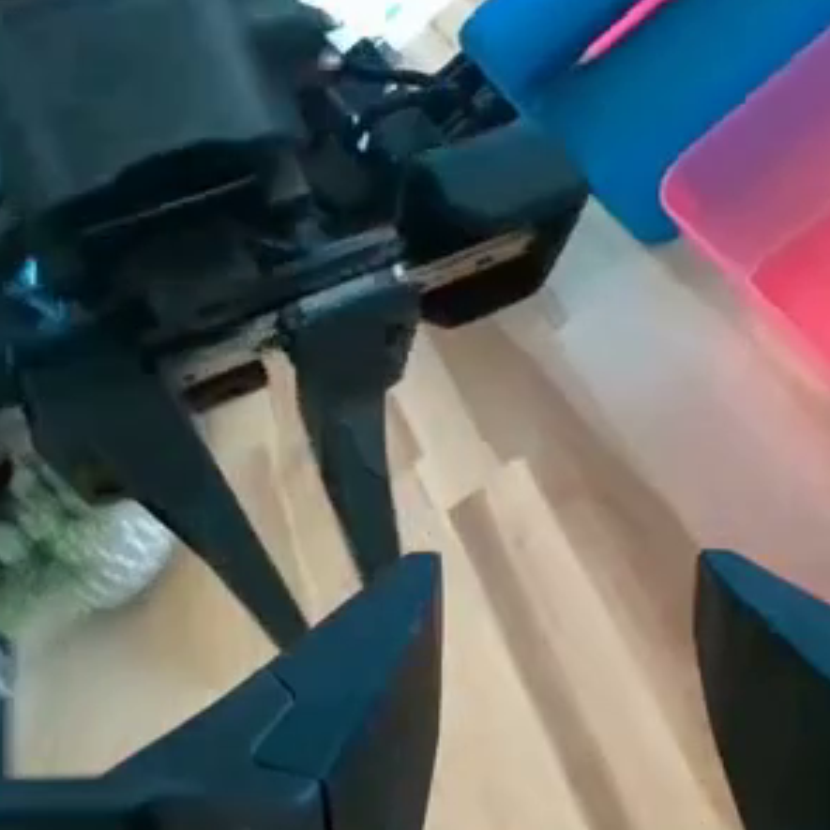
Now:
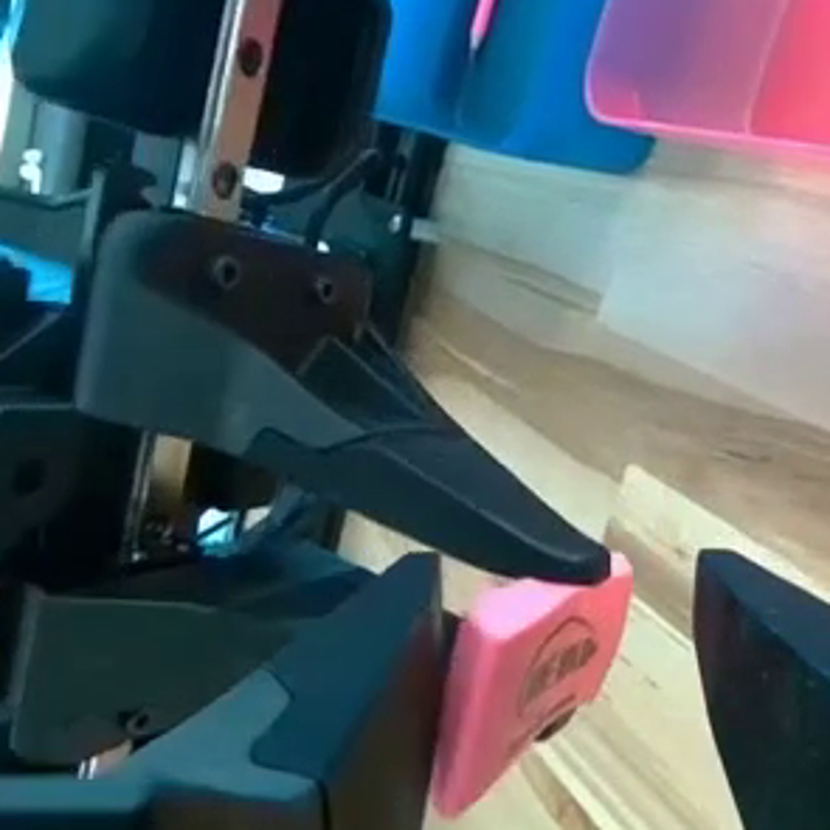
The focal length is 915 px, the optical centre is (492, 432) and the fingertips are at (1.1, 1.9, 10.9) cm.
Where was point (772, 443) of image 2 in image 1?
[634, 505]
